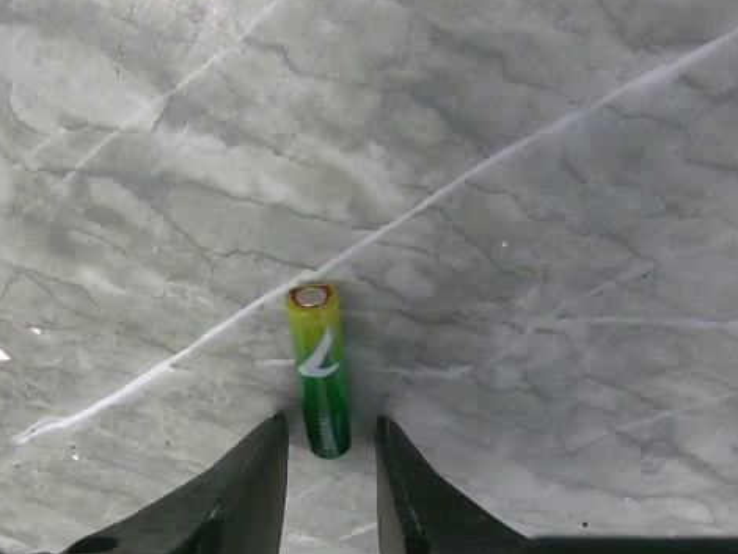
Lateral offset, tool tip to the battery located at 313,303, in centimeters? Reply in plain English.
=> 0.2 cm left, roughly.
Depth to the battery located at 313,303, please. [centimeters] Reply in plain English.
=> Looks like 12.1 cm.
